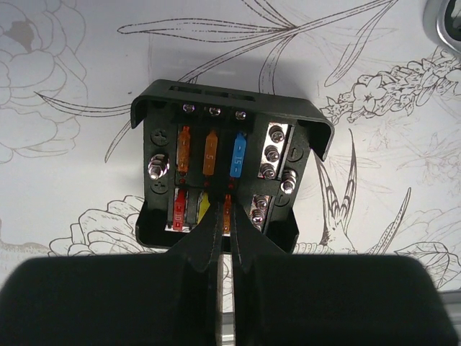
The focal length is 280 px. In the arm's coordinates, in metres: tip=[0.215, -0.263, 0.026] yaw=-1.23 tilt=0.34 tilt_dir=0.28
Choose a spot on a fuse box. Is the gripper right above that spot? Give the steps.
Fuse box: pixel (221, 144)
Spot straight below the gripper: (219, 180)
Gap right in the picture ≈ 0.002 m
Gap up in the picture ≈ 0.035 m
Picture right, in the arm's axes = (cos(yaw), sin(yaw)) = (cos(-1.23), sin(-1.23)) = (0.334, -0.942)
Picture up, in the arm's axes = (-sin(yaw), cos(yaw)) = (0.942, 0.334)
Move = gap right × picture right + gap up × picture up = 0.002 × (0.334, -0.942) + 0.035 × (0.942, 0.334) = (0.034, 0.010) m
Goal = tip + move = (0.215, -0.263) + (0.034, 0.010) = (0.249, -0.253) m
Length of the move = √(0.034² + 0.010²) = 0.035 m
Lined up (within 0.02 m)? 0.035 ≥ 0.02, so no
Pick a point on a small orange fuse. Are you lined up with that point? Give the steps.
Small orange fuse: pixel (227, 203)
Spot straight below the gripper: (219, 180)
Gap right in the picture ≈ 0.005 m
Gap up in the picture ≈ 0.008 m, ignoring height (the point only appears below the landing spot because of the viewpoint)
Picture right, in the arm's axes = (cos(yaw), sin(yaw)) = (cos(-1.23), sin(-1.23)) = (0.334, -0.942)
Picture up, in the arm's axes = (-sin(yaw), cos(yaw)) = (0.942, 0.334)
Move = gap right × picture right + gap up × picture up = 0.005 × (0.334, -0.942) + 0.008 × (0.942, 0.334) = (0.009, -0.002) m
Goal = tip + move = (0.215, -0.263) + (0.009, -0.002) = (0.224, -0.265) m
Length of the move = √(0.009² + (-0.002)²) = 0.009 m
Lined up (within 0.02 m)? 0.009 < 0.02, so yes
